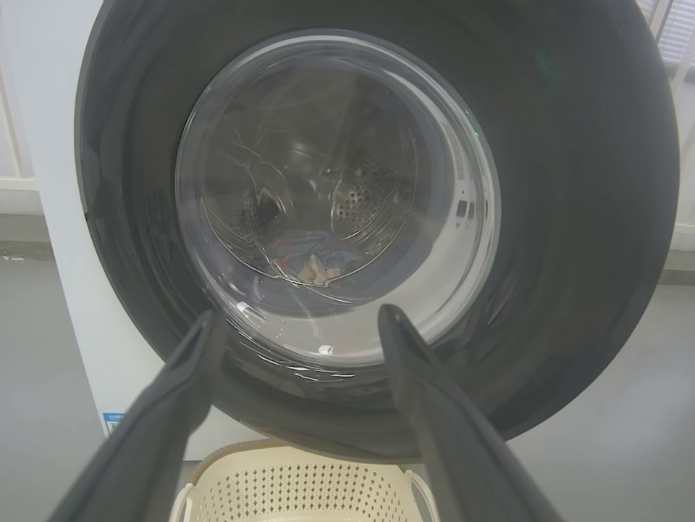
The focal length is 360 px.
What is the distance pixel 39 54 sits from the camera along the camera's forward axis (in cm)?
27.3

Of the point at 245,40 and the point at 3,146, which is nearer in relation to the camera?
the point at 245,40

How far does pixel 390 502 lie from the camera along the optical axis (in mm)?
478

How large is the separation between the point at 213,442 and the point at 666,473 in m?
0.804

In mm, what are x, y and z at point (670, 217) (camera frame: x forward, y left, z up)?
(226, -197, 27)

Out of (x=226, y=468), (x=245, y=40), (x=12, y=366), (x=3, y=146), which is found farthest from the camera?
(x=3, y=146)

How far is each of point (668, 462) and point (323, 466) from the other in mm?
673

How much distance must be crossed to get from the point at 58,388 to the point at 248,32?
0.747m

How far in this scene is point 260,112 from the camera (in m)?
0.356

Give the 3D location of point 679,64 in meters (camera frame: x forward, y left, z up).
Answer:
(1.224, -1.134, 0.669)

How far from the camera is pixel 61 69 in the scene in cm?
28.1

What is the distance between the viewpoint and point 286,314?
44.3 centimetres

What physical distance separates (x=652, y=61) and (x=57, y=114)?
1.490 ft

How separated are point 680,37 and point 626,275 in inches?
59.66

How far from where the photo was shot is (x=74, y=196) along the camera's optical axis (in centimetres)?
33.3

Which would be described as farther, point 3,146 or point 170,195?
point 3,146

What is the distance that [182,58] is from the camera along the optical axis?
11.30 inches

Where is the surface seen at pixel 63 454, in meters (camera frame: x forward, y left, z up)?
(0.522, 0.463, -0.318)

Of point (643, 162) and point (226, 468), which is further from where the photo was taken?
point (226, 468)

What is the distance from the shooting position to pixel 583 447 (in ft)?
2.295

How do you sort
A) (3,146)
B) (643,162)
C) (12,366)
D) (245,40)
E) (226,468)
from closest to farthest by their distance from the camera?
(643,162) → (245,40) → (226,468) → (12,366) → (3,146)

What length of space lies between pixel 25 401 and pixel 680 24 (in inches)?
81.51

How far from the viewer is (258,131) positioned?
0.366 metres
